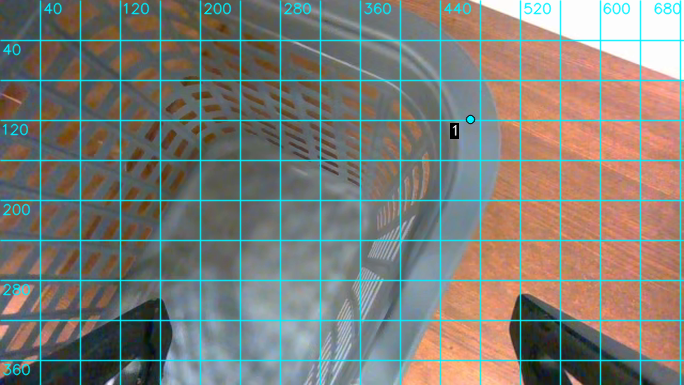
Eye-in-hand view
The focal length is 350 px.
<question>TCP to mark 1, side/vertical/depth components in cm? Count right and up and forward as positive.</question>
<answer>[+5, +4, +7]</answer>
